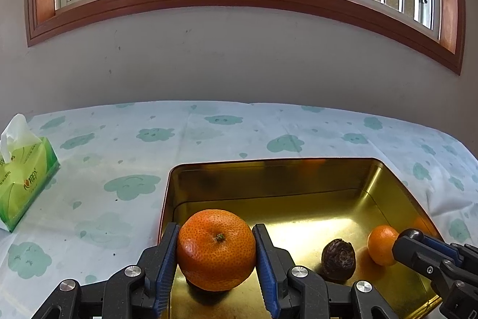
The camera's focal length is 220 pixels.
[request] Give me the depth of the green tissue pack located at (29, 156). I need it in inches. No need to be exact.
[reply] Around 9 in
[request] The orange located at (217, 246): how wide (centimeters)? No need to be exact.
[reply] Around 4 cm
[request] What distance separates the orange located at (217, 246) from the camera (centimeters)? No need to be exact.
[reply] Around 9 cm
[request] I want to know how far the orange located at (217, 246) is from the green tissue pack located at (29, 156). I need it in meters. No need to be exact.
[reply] Around 0.28 m
